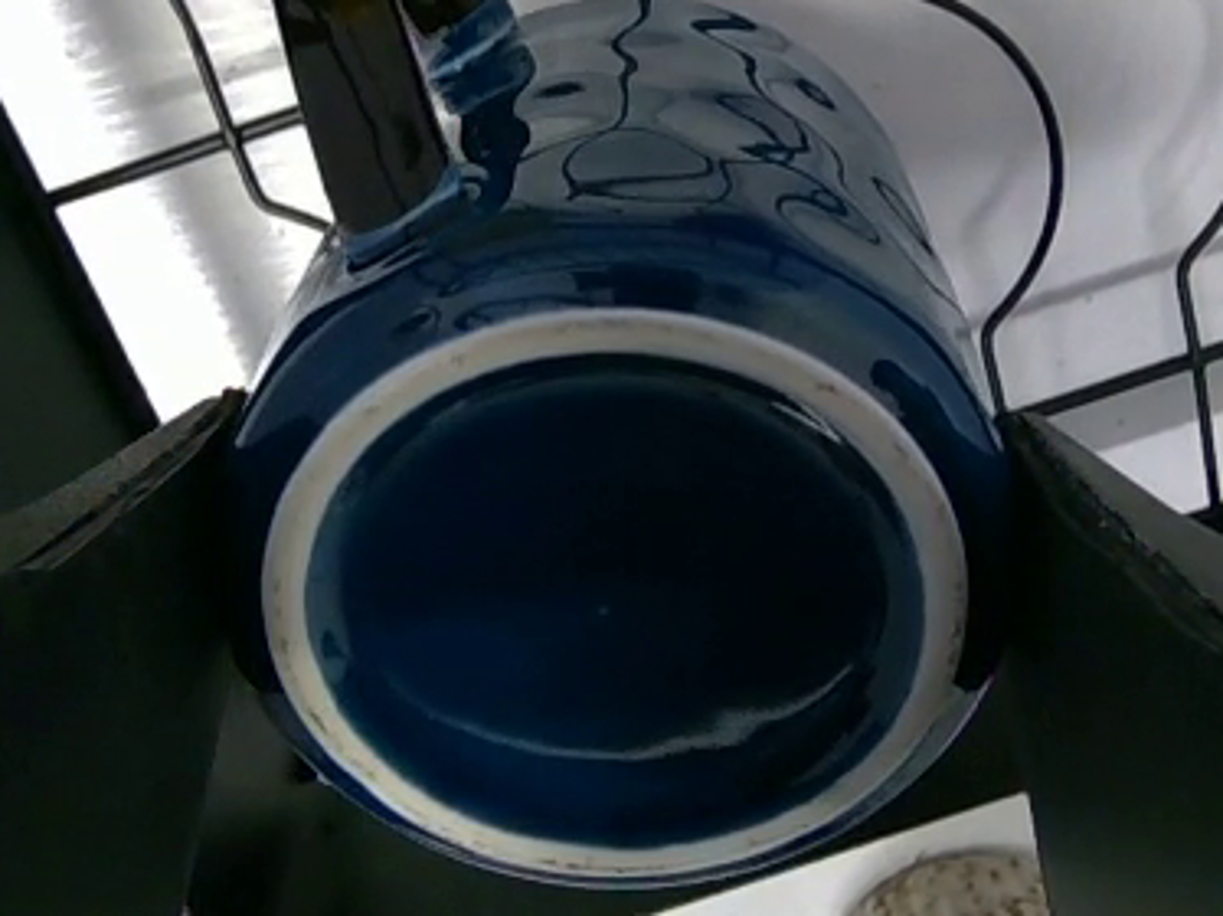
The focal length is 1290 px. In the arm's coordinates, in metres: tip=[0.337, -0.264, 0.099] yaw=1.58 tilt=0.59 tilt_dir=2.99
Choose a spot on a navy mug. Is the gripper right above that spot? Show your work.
Navy mug: at (619, 472)
Spot straight below the gripper: (634, 435)
Error right in the image ≈ -0.003 m
Error up in the image ≈ 0.012 m, after correcting for the viewing angle (in raw pixels, the point is below the landing spot)
Image right, in the arm's axes = (cos(yaw), sin(yaw)) = (cos(1.58), sin(1.58)) = (-0.009, 1.000)
Image up, in the arm's axes = (-sin(yaw), cos(yaw)) = (-1.000, -0.009)
Move = error right * image right + error up * image up = -0.003 * (-0.009, 1.000) + 0.012 * (-1.000, -0.009) = (-0.012, -0.003) m
Goal = tip + move = (0.337, -0.264) + (-0.012, -0.003) = (0.325, -0.267) m
Distance to move = sqrt((-0.012)^2 + (-0.003)^2) = 0.012 m
Lined up (within 0.02 m)? 0.012 < 0.02, so yes
